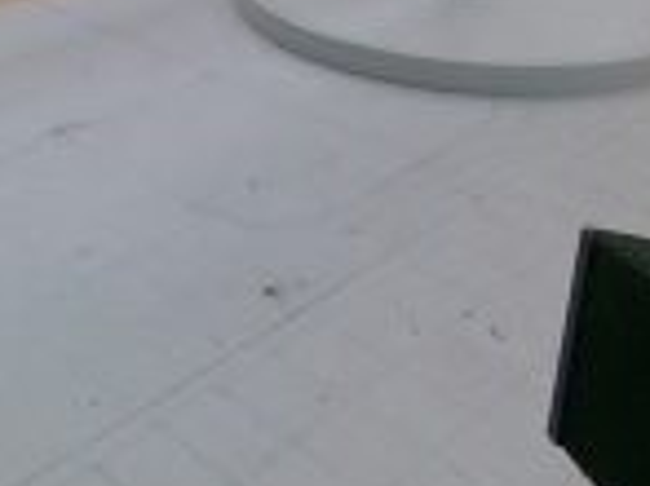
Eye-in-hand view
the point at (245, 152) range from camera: 34 centimeters
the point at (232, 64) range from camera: 40 centimeters
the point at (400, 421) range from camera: 24 centimeters
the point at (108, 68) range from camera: 39 centimeters
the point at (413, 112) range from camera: 38 centimeters
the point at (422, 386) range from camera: 25 centimeters
